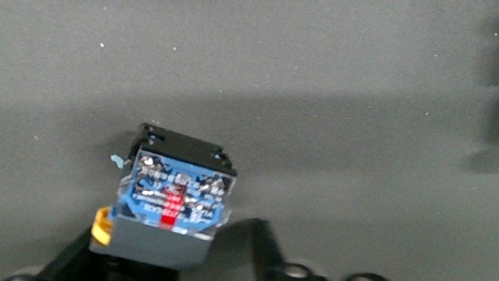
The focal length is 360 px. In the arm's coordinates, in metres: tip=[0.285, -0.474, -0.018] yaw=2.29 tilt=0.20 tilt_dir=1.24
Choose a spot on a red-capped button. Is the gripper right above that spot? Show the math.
Red-capped button: at (175, 207)
Spot straight below the gripper: (179, 253)
Gap right in the picture ≈ -0.002 m
Gap up in the picture ≈ 0.047 m
Picture right, in the arm's axes = (cos(yaw), sin(yaw)) = (cos(2.29), sin(2.29)) = (-0.659, 0.752)
Picture up, in the arm's axes = (-sin(yaw), cos(yaw)) = (-0.752, -0.659)
Move = gap right × picture right + gap up × picture up = -0.002 × (-0.659, 0.752) + 0.047 × (-0.752, -0.659) = (-0.034, -0.032) m
New position = tip + move = (0.285, -0.474) + (-0.034, -0.032) = (0.251, -0.506) m
Distance to move = √((-0.034)² + (-0.032)²) = 0.047 m
Lined up (within 0.02 m)? 0.047 ≥ 0.02, so no
